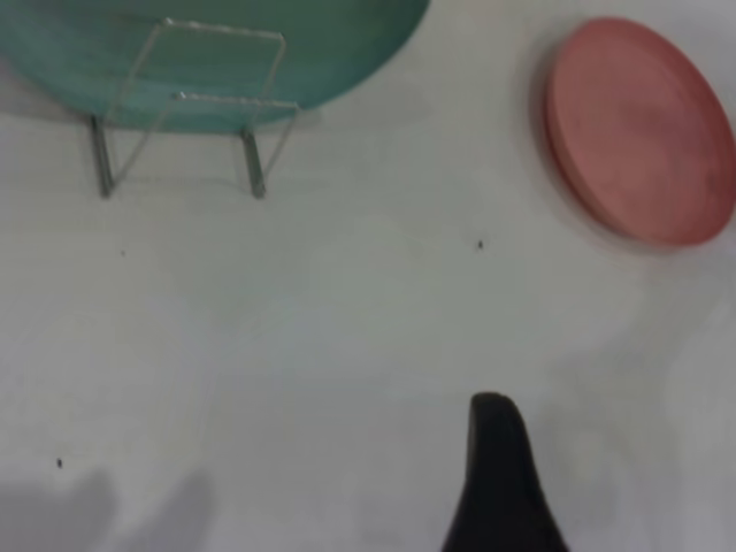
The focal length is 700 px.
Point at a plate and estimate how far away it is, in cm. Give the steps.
Location: (641, 127)
Edges: (574, 31), (705, 242)
Size in pixels = √((705 - 574)² + (242 - 31)²) = 248 px
Physical size ≈ 14.3 cm
Depth = focal length · physical size / size in pixels = 700 · 14.3 / 248 = 40.4 cm
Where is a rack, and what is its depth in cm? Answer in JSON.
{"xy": [254, 167], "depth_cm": 30.6}
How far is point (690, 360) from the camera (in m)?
0.391
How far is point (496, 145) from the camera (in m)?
0.367
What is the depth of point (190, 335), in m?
0.276
